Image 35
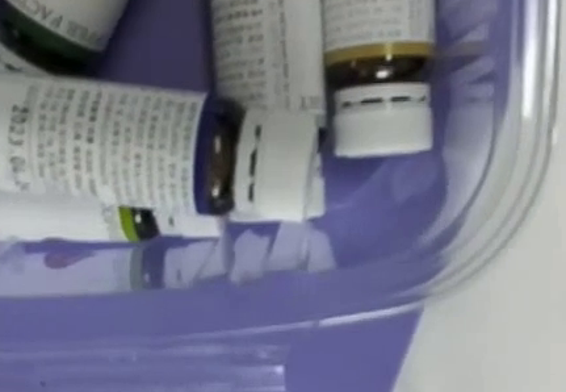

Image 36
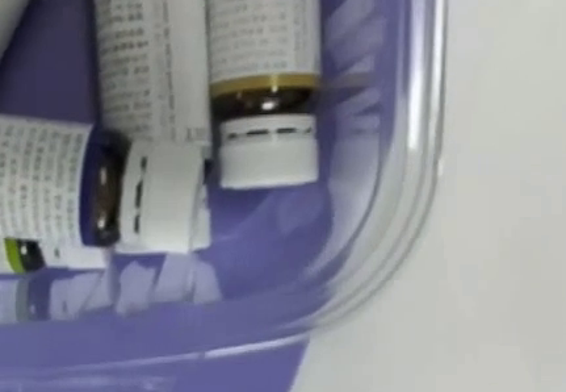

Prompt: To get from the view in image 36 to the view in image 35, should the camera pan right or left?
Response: Left.

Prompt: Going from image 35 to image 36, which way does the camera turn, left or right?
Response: Right.

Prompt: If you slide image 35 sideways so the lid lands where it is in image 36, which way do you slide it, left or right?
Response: Left.

